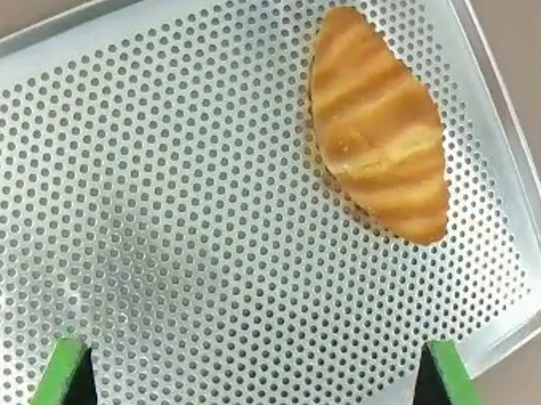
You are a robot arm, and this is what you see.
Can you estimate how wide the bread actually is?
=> 2.9 in
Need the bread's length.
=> 4.7 in
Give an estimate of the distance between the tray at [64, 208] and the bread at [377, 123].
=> 6.9 in
